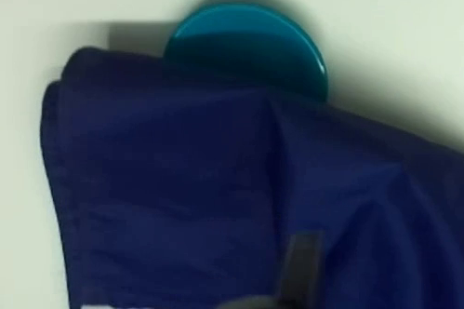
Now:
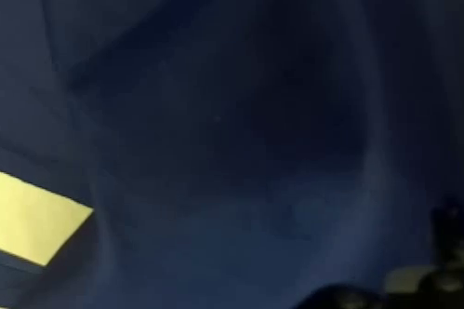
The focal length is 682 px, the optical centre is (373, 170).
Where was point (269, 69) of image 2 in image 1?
[380, 267]
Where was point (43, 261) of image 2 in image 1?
out of view
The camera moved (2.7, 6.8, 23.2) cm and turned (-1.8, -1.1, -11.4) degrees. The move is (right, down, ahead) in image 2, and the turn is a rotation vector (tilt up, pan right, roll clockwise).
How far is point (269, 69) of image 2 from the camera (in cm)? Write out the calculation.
Match in image 1: (380, 267)
Lens distortion: small
Without the rotation = (380, 267) rotated by (1.8, 1.1, 11.4) degrees = (376, 246)
Shift in y = 246 − 69 = 177 px
Pixels from centre = 246 − 170 = 76 px
Depth = (focal length × move down − pixels from centre × move ahead) ÷ shift = (682 × 6.8 − 76 × 23.2) ÷ 177 = (4637.6 − 1763.2) ÷ 177 = 2874.4 ÷ 177 = 16.2 cm
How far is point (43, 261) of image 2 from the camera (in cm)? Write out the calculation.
Match in image 1: out of view, so can't triangulate
Depth ≈ 29.3 cm
